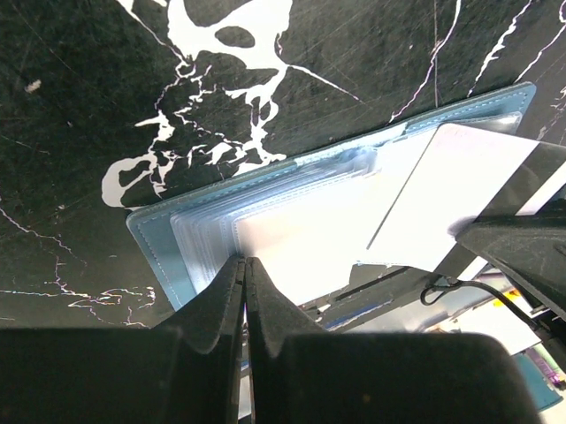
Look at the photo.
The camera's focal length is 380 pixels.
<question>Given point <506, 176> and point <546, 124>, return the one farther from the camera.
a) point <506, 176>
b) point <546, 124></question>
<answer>b)</answer>
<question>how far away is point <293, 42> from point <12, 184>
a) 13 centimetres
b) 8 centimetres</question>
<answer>b)</answer>
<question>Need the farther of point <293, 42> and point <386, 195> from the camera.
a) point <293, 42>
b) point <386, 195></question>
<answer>b)</answer>
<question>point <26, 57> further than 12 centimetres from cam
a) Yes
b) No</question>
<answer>b)</answer>
